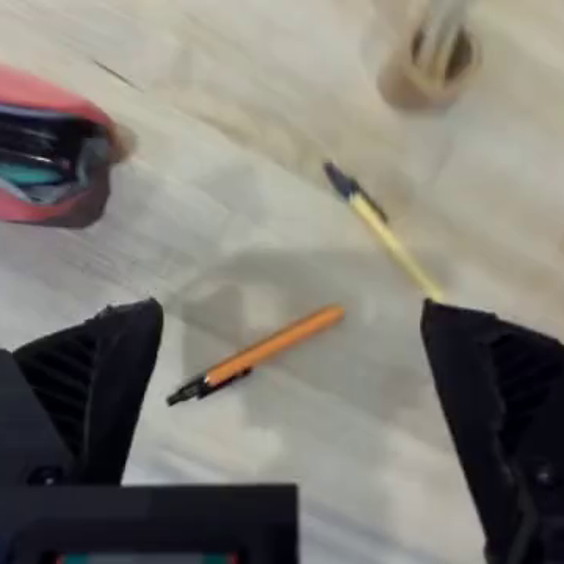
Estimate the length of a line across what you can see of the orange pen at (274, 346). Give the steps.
Actual span ≈ 14.4 cm
Edges: (170, 403), (343, 309)
Apparent span = √((343 − 170)² + (403 − 309)²) = 197 px
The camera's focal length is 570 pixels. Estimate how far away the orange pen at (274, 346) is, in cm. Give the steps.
Depth = focal length × actual span ÷ apparent span = 570 × 14.4 ÷ 197 = 41.7 cm
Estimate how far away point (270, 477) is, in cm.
43.0
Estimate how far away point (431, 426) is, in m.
0.445
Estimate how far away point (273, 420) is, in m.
0.430
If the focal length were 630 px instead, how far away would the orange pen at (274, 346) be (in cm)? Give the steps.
Depth = focal length × actual span ÷ apparent span = 630 × 14.4 ÷ 197 = 46.1 cm
